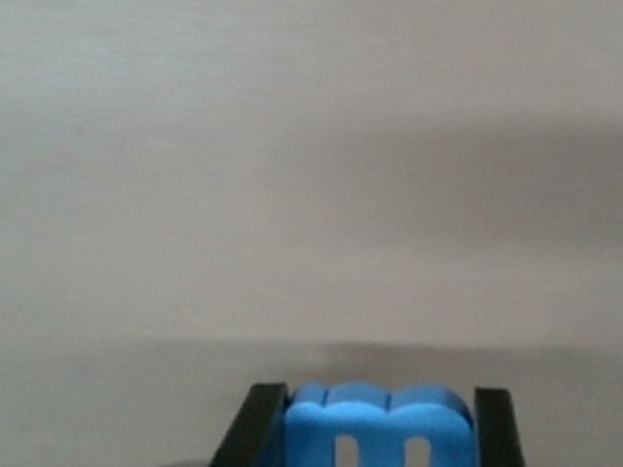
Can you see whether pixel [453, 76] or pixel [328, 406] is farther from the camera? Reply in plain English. That's pixel [453, 76].
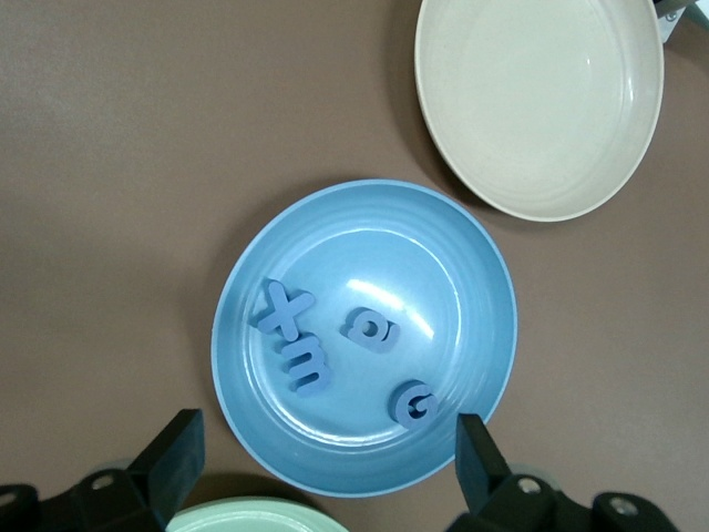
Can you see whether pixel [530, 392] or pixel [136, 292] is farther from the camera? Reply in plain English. That's pixel [530, 392].
